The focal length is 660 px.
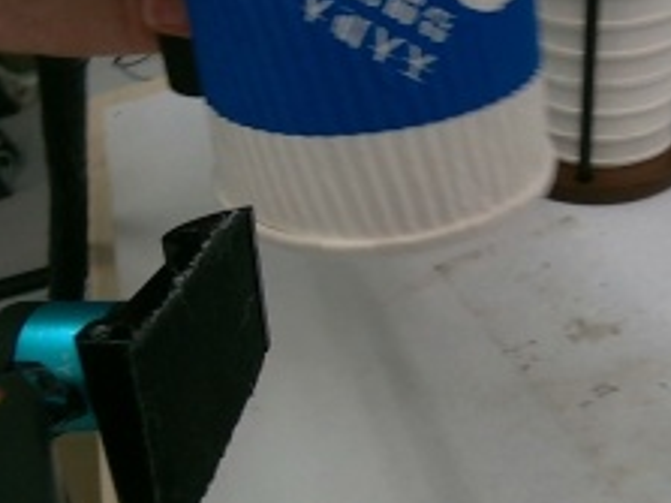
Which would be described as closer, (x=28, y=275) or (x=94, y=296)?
(x=94, y=296)

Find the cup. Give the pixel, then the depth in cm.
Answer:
(359, 58), 11.0 cm

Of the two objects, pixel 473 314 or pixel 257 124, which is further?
pixel 473 314

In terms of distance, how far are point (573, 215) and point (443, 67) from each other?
0.223 metres

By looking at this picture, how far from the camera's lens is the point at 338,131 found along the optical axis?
0.379 feet

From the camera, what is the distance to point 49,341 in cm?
8.9

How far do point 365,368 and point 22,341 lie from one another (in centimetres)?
18.0

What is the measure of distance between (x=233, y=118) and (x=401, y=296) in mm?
175

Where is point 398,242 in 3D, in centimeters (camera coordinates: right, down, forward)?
(1.2, -0.2, 12.2)

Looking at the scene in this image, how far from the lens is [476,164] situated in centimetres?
11.7

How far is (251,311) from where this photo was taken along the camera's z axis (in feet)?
0.361

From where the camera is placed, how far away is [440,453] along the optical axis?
219 millimetres

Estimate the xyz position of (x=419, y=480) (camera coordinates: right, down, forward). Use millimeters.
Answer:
(28, 76, 212)

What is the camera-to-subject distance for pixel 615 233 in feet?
0.961

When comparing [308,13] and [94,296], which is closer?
[308,13]

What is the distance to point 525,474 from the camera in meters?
0.205

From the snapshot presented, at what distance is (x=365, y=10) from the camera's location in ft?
0.350

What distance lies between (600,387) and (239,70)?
174 mm
